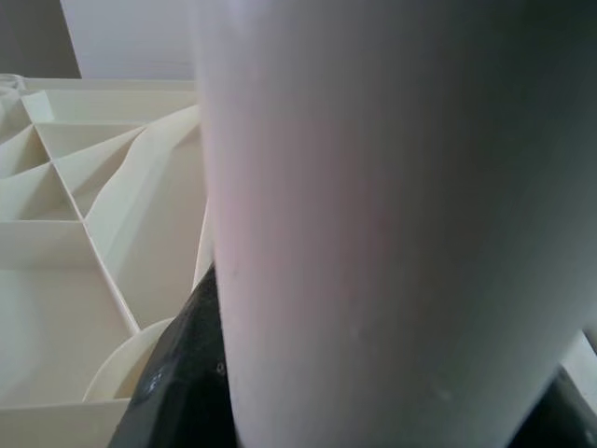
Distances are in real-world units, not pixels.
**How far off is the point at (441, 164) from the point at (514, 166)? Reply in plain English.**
Measured in 3D, the distance from the point at (514, 166) to the point at (441, 164) is 0.7cm.

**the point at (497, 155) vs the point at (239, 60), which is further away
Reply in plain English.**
Looking at the point at (497, 155) and the point at (239, 60), the one further back is the point at (239, 60).

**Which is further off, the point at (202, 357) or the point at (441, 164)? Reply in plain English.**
Of the point at (202, 357) and the point at (441, 164), the one sitting further away is the point at (202, 357).

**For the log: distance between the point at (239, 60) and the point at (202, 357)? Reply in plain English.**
The direct distance between the point at (239, 60) and the point at (202, 357) works out to 4.8cm.

